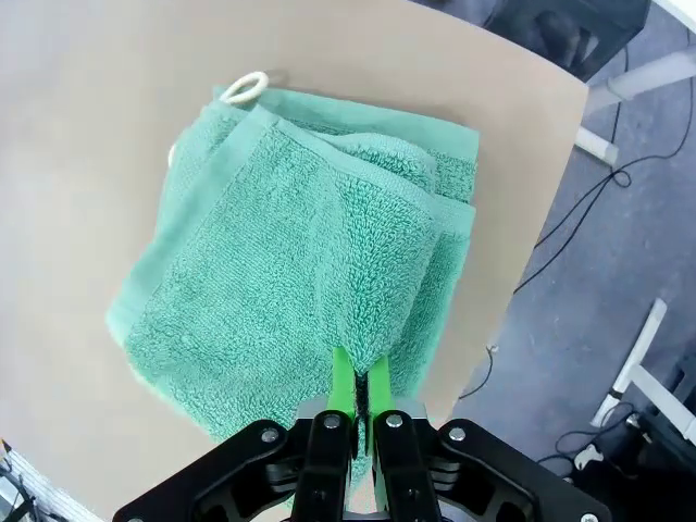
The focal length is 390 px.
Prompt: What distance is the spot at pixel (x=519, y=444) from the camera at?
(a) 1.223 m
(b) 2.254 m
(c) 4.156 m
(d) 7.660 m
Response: a

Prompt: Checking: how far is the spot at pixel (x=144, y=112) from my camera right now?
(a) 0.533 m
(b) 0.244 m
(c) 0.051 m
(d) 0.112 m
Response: b

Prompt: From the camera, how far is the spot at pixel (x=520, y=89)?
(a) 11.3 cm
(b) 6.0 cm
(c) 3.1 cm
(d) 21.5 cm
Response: d

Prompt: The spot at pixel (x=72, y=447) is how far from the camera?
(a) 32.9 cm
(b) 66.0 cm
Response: a

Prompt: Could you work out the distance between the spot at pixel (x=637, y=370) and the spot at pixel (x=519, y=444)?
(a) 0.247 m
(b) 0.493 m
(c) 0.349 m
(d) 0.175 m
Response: b

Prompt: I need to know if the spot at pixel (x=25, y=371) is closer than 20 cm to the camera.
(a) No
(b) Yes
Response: a

